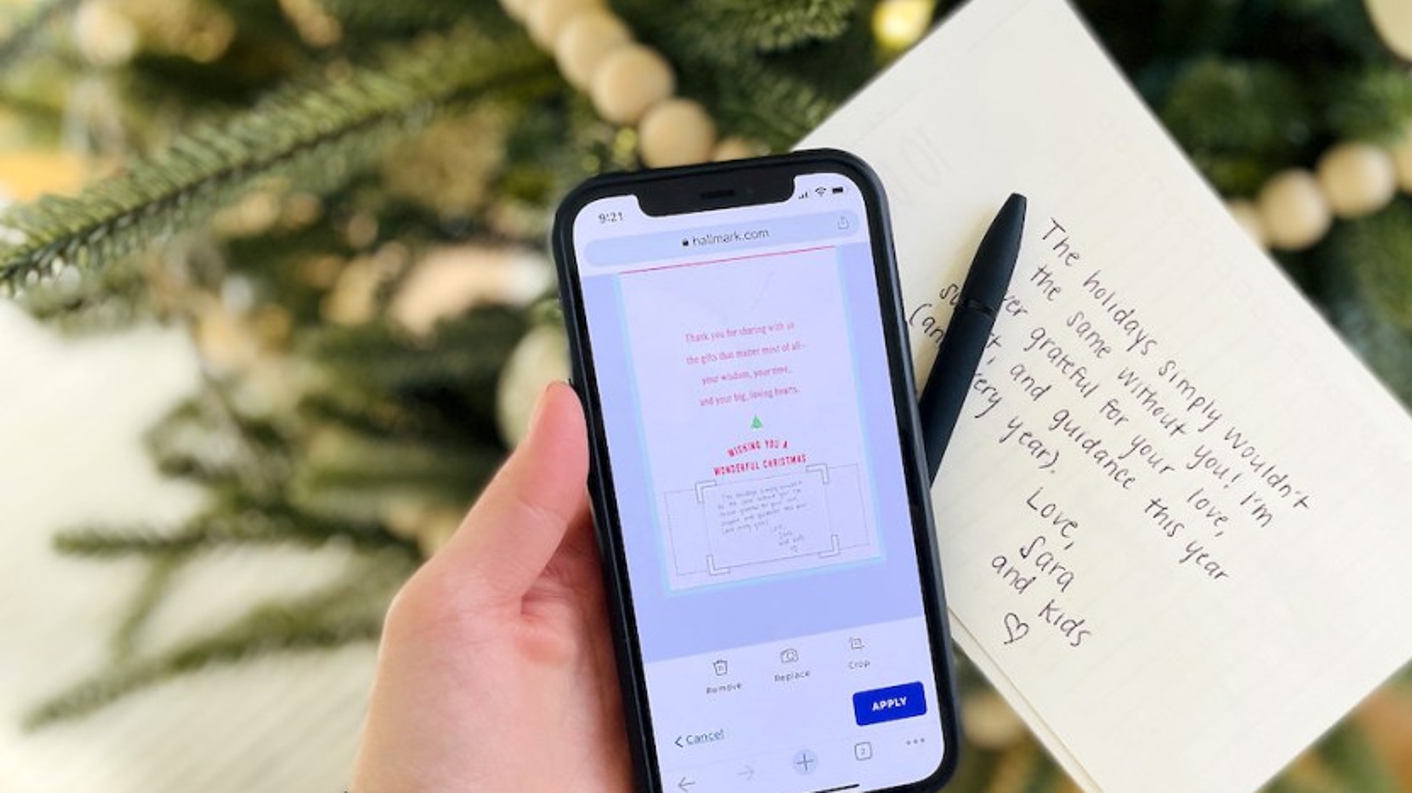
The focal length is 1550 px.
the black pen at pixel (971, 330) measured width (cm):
1
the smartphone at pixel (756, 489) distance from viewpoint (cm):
36
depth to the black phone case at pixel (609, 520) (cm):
35
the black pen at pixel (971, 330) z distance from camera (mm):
356
